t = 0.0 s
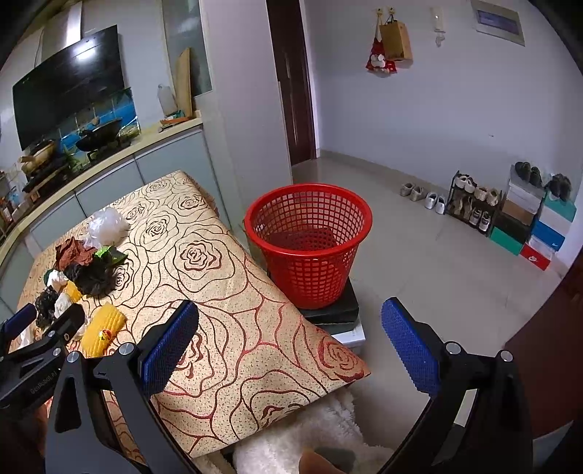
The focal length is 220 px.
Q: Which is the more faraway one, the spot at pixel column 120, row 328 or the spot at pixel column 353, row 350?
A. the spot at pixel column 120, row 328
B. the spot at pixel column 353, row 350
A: B
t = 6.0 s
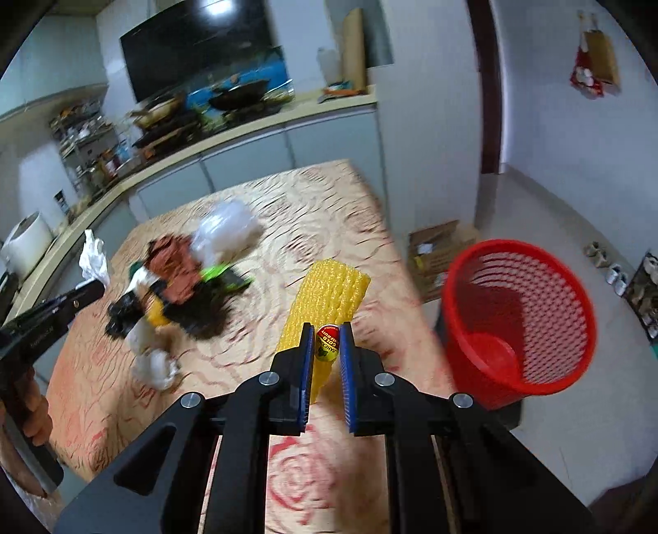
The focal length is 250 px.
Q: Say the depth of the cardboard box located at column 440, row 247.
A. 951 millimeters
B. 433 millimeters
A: A
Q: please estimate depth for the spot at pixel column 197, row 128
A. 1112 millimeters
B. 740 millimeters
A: A
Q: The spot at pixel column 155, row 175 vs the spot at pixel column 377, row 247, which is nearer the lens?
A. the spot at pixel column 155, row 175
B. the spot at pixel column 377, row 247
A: B
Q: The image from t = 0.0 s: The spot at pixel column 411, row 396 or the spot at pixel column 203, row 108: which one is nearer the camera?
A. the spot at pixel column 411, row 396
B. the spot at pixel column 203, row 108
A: A
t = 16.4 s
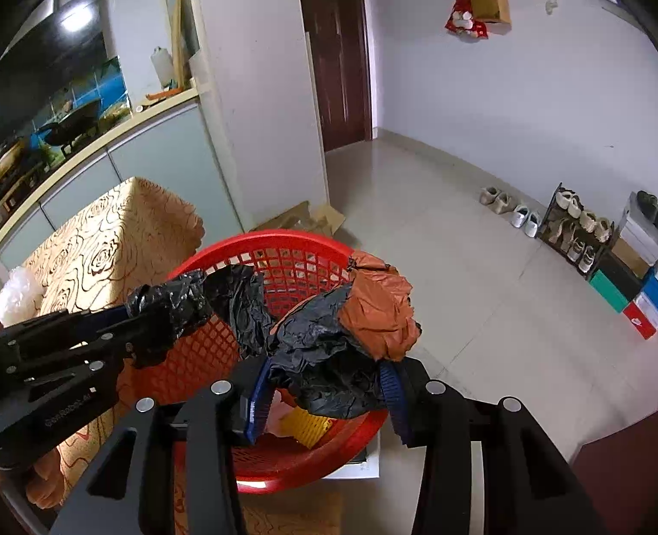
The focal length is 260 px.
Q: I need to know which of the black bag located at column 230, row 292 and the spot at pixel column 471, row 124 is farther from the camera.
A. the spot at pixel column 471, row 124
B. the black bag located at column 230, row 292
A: A
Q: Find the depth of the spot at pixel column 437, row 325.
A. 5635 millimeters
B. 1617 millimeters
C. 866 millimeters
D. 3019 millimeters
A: C
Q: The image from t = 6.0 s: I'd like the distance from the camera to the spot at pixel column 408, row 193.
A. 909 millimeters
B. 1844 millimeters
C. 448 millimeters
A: A
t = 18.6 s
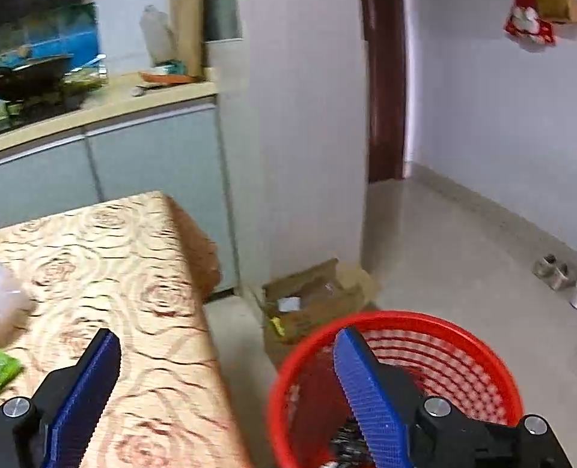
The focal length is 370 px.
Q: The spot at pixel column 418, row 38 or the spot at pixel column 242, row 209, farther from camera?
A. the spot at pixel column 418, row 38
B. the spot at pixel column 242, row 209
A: A
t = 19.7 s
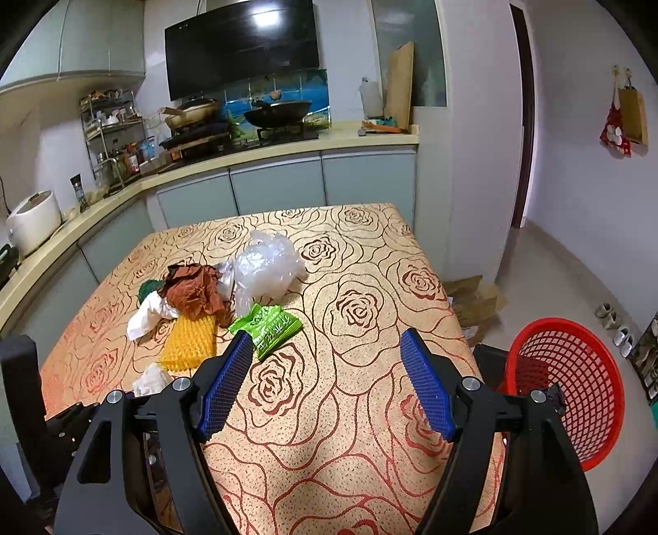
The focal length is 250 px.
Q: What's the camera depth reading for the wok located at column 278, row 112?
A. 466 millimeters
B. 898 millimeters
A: B
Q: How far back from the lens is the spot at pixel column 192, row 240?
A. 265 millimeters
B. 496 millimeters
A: B
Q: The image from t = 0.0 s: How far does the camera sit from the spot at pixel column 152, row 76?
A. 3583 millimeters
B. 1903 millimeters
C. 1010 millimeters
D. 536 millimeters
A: C
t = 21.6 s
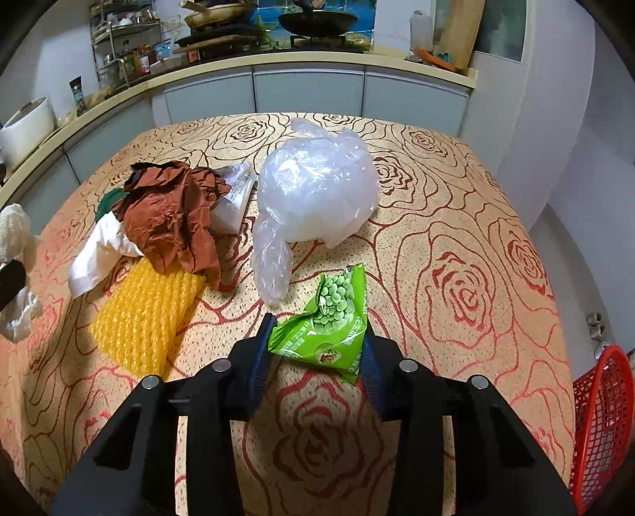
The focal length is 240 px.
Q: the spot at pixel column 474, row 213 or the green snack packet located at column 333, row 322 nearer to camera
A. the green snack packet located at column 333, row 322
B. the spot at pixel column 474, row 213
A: A
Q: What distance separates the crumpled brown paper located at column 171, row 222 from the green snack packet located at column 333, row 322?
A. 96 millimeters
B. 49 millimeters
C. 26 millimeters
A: A
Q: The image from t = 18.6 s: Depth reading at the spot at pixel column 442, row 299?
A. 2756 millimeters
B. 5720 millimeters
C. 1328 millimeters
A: C
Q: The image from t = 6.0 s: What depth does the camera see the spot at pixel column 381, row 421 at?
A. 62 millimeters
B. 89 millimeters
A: A
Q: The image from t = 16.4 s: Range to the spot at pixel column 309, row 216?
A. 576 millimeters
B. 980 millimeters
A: B
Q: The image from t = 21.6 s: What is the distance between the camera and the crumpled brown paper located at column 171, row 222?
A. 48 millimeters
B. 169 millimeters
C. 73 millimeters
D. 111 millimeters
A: D
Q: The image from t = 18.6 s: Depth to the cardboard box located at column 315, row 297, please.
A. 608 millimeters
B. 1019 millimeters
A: B
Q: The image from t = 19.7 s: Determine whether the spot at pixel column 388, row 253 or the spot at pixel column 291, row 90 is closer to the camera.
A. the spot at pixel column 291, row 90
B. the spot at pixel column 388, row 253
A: B
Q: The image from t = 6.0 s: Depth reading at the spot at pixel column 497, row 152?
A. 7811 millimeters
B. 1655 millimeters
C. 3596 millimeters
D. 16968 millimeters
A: B
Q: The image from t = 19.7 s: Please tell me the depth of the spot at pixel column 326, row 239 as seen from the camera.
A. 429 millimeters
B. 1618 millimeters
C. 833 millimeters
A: A
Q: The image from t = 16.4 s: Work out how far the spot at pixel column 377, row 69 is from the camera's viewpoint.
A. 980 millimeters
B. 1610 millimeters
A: B
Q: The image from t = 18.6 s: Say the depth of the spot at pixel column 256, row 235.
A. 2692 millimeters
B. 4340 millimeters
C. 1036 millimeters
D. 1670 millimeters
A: C
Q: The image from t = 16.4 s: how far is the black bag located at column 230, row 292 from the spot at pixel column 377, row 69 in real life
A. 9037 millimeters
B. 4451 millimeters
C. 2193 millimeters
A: C
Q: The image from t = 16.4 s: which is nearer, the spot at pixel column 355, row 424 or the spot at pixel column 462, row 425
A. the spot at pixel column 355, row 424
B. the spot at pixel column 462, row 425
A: B
